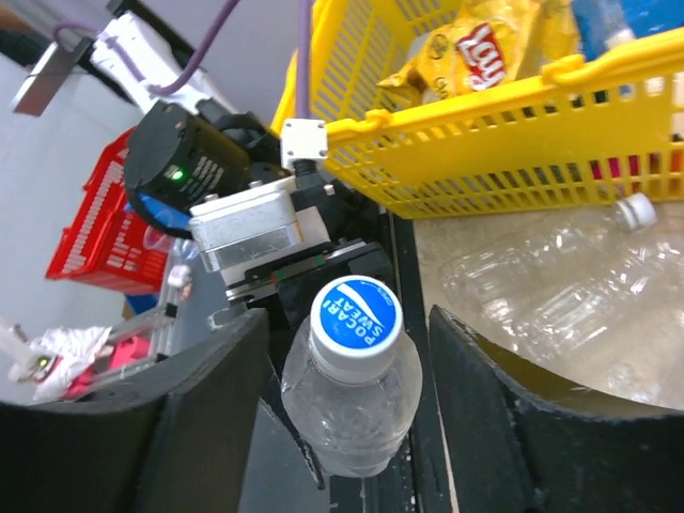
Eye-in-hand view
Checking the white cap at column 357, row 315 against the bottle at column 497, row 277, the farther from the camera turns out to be the bottle.
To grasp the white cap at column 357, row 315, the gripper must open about 2.8cm.
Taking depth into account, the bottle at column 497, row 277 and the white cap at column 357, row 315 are 39.9cm apart.
